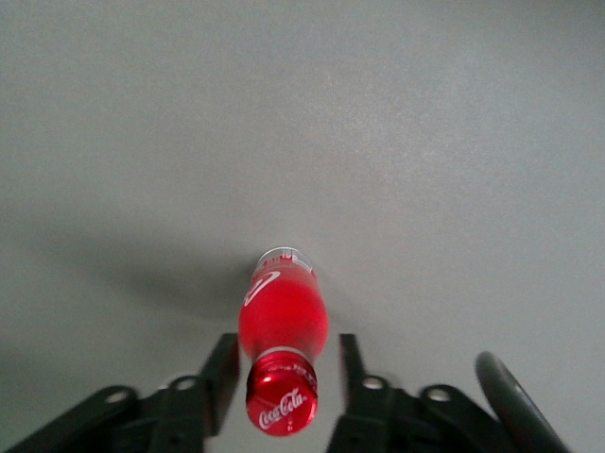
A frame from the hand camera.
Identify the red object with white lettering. a Coca-Cola bottle
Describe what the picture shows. A small red Coca-Cola bottle is on a plain grey surface, between the open black fingers of a gripper.
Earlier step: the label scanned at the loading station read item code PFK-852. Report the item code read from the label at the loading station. PFK-852
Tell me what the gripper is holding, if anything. Nothing clearly gripped; a bottle is between its open fingers
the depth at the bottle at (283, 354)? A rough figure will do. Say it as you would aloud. Thirteen centimetres
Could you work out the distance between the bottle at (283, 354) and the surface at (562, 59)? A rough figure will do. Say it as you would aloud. Thirty-three centimetres
